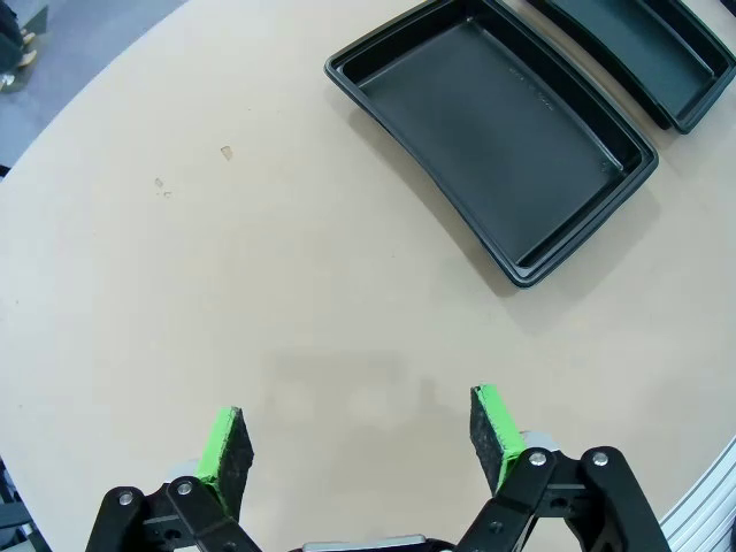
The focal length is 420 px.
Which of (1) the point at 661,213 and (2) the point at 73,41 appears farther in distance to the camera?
(2) the point at 73,41

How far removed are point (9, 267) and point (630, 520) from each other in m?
0.457

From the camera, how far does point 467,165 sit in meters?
0.258

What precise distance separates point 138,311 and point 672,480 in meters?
0.404

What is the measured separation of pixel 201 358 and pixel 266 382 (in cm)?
4.8

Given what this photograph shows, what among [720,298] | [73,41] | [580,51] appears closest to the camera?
[720,298]

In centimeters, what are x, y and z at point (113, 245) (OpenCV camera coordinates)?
(-19.4, -2.7, 27.6)

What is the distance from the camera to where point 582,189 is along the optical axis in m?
0.249

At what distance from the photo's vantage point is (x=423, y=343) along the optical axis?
247 millimetres

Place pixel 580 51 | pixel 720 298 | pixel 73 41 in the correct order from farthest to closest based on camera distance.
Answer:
pixel 73 41 → pixel 580 51 → pixel 720 298

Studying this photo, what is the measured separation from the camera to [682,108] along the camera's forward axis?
0.248 meters

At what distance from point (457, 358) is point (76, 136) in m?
0.372

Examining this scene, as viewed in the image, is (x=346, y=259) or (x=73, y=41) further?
(x=73, y=41)

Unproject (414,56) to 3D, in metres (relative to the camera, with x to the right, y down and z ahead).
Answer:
(0.035, -0.164, 0.273)

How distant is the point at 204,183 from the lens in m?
0.276

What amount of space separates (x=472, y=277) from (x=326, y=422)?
0.127m

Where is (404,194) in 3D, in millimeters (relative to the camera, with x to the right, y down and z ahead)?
(24, -55, 261)

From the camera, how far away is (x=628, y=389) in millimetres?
229

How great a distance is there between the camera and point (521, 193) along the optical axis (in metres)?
0.252

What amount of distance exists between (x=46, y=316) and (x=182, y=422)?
0.523 ft

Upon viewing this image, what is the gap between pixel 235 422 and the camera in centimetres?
12.8

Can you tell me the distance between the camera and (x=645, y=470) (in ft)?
0.718

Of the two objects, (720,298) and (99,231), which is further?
(99,231)
